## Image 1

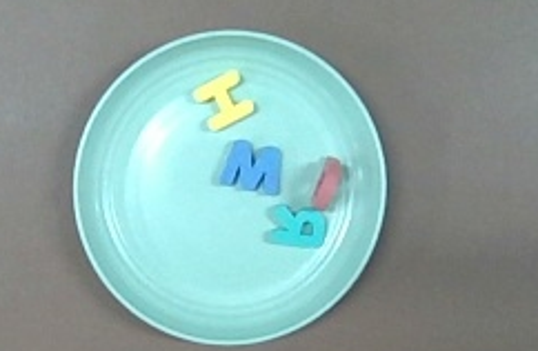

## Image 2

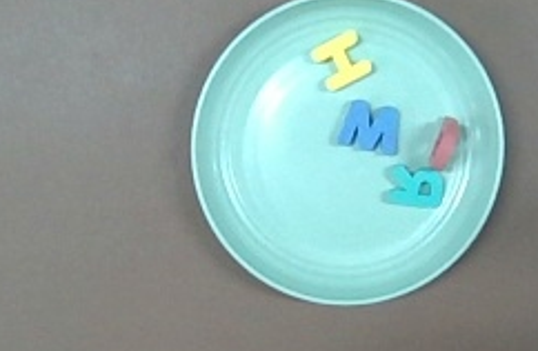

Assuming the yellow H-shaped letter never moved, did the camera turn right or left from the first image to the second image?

Left.

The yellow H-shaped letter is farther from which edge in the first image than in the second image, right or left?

Right.

